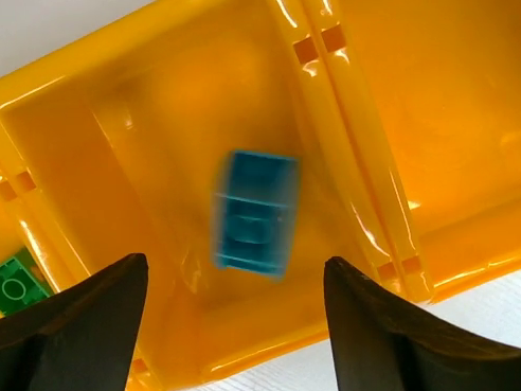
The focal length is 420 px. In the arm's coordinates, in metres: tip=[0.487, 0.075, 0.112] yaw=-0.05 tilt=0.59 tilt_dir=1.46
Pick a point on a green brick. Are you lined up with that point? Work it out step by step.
Green brick: pixel (13, 286)
Going straight down, the gripper lands at: (232, 222)
Gap right in the picture ≈ -0.125 m
Gap up in the picture ≈ -0.046 m
Picture right, in the arm's axes = (cos(yaw), sin(yaw)) = (cos(-0.05), sin(-0.05)) = (0.999, -0.050)
Picture up, in the arm's axes = (-sin(yaw), cos(yaw)) = (0.050, 0.999)
Move = gap right * picture right + gap up * picture up = -0.125 * (0.999, -0.050) + (-0.046) * (0.050, 0.999) = (-0.127, -0.040) m
Goal = tip + move = (0.487, 0.075) + (-0.127, -0.040) = (0.360, 0.035) m
Length of the move = sqrt((-0.127)^2 + (-0.040)^2) = 0.133 m
Lined up (within 0.02 m)? 0.133 >= 0.02, so no
